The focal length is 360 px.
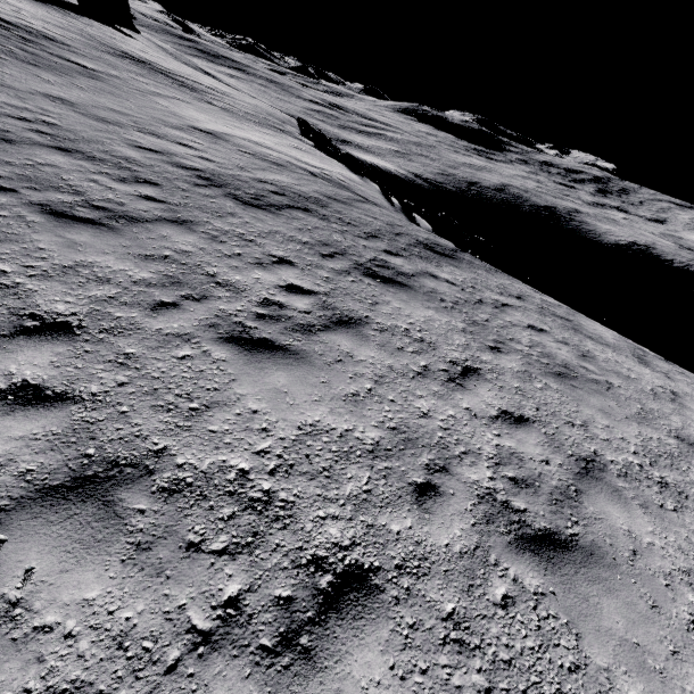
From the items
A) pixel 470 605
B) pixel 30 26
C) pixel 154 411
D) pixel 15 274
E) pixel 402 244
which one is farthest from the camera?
pixel 30 26

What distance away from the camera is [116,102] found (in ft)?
45.3

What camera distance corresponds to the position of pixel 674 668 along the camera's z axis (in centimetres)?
322

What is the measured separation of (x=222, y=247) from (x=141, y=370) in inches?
145

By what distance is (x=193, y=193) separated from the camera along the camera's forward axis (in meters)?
8.79

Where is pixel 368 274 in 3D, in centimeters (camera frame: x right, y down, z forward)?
(48, -163, 815)

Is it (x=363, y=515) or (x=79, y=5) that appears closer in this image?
(x=363, y=515)

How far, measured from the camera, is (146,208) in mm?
7310

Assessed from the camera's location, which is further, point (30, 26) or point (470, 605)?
point (30, 26)

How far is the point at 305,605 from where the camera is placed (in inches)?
108

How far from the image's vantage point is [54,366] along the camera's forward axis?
3.71 metres

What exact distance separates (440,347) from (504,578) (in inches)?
149

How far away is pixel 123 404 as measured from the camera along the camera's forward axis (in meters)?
3.62

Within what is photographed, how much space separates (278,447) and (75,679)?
205 cm

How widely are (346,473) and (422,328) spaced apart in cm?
382

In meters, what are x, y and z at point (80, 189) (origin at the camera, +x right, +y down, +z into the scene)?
(-5.20, -3.08, 7.08)

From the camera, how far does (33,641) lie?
218 cm

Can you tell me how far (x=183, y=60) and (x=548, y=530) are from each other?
3684 inches

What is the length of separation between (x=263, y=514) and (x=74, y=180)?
26.1 feet

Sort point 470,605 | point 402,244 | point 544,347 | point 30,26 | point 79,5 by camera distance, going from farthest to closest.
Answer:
point 79,5 → point 30,26 → point 402,244 → point 544,347 → point 470,605

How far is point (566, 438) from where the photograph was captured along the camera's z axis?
5480 millimetres

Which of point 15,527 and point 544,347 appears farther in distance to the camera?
point 544,347

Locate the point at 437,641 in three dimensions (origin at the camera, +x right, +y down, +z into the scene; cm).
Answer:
(70, 226, 282)
